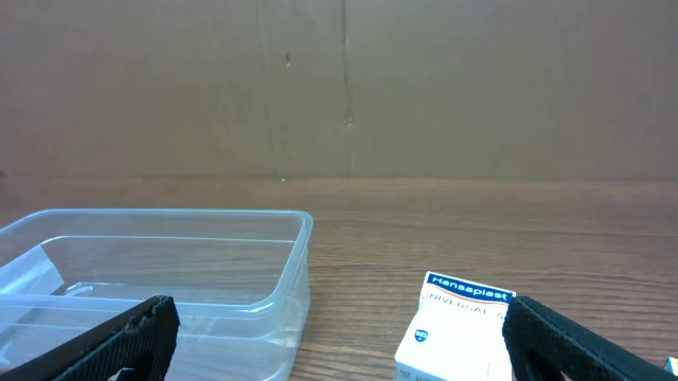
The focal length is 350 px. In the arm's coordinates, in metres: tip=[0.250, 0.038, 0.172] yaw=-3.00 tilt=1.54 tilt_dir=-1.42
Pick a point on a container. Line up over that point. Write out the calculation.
Container: at (90, 259)
Where the gripper would land: below the image
Error right in the image ≈ -0.297 m
Error up in the image ≈ 0.243 m
Image right, in the arm's axes = (cos(yaw), sin(yaw)) = (cos(-3.00), sin(-3.00)) = (-0.990, -0.141)
Image up, in the arm's axes = (-sin(yaw), cos(yaw)) = (0.141, -0.990)
Move = error right × image right + error up × image up = -0.297 × (-0.990, -0.141) + 0.243 × (0.141, -0.990) = (0.328, -0.199) m
New position = tip + move = (0.250, 0.038) + (0.328, -0.199) = (0.578, -0.161) m
Length of the move = √(0.328² + (-0.199)²) = 0.384 m
Already lined up (within 0.02 m)? 0.384 ≥ 0.02, so no
